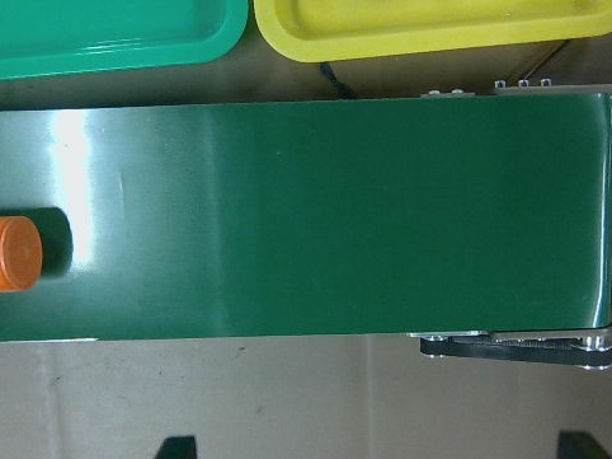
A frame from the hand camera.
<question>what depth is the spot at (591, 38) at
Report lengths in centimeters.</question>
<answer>42 centimeters</answer>
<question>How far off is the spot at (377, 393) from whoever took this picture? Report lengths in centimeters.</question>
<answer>46 centimeters</answer>
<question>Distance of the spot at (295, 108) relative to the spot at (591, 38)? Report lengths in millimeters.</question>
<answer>229 millimeters</answer>
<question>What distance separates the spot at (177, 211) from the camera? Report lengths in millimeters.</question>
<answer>375 millimeters</answer>
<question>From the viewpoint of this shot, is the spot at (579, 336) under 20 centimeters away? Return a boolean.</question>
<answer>False</answer>
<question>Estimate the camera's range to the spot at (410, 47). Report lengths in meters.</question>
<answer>0.40 meters</answer>
